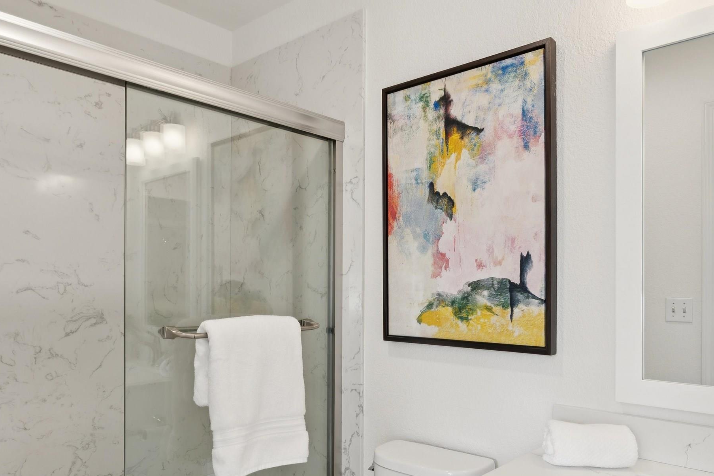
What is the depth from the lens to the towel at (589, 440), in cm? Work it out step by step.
Opposite edges: (543, 441), (637, 449)
Real size parallel to the image plane ~ 22.1 cm
Apparent size = sqrt((637 - 543)**2 + (449 - 441)**2) = 94 px
Focal length ~ 540 px
Depth = focal length * real size / apparent size = 540 * 22.1 / 94 = 127.0 cm
